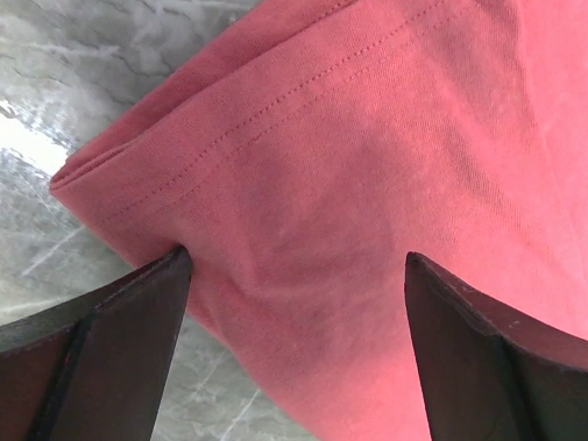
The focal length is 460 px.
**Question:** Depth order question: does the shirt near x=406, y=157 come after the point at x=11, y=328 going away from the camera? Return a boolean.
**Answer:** True

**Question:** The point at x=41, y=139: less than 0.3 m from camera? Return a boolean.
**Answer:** True

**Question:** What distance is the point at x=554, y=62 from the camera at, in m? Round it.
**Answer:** It's about 0.16 m away.

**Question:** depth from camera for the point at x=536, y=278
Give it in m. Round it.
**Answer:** About 0.19 m from the camera.

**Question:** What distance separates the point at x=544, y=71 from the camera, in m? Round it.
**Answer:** It's about 0.16 m away.

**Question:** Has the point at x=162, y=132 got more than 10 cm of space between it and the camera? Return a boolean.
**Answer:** True

